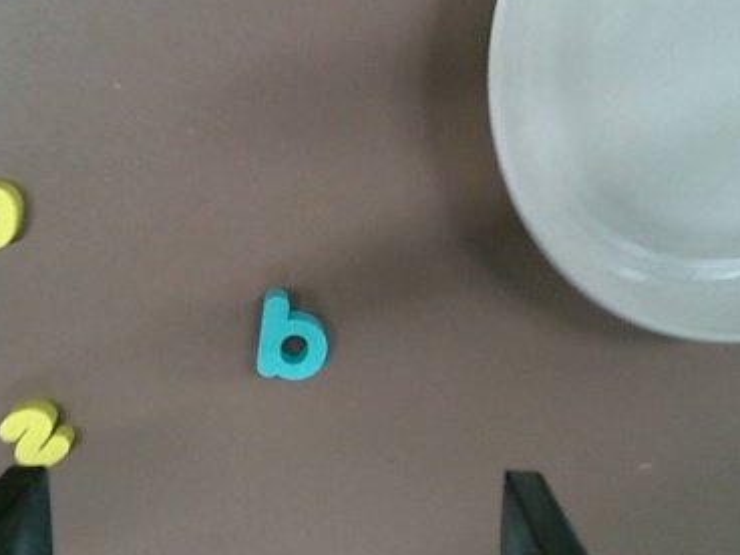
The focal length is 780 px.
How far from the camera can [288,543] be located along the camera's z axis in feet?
1.061

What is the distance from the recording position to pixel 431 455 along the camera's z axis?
12.46 inches

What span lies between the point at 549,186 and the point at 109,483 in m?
0.199

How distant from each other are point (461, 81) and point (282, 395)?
0.133m

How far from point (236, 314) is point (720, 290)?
0.177 meters

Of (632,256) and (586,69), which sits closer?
(586,69)

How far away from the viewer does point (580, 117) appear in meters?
0.266

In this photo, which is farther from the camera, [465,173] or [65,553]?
[65,553]

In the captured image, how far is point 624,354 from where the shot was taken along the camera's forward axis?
0.311 m

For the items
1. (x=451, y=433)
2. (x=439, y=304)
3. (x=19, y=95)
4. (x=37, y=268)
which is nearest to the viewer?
(x=19, y=95)

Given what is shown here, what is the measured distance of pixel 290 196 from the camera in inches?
10.66

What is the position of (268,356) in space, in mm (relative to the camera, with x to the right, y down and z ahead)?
(-37, 28, 286)

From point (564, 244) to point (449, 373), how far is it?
70 mm

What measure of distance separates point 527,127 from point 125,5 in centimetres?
13.7

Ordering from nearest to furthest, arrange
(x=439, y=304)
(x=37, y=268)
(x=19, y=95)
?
1. (x=19, y=95)
2. (x=37, y=268)
3. (x=439, y=304)

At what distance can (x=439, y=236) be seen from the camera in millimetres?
283

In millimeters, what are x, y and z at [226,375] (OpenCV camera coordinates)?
(-54, 36, 293)

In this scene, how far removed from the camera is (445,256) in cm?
28.6

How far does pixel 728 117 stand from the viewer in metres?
0.275

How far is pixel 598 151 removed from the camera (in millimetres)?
271

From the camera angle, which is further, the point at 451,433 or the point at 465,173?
the point at 451,433

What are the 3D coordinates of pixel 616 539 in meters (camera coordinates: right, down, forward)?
(0.104, 0.110, 0.343)

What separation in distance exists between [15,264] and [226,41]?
0.354 ft
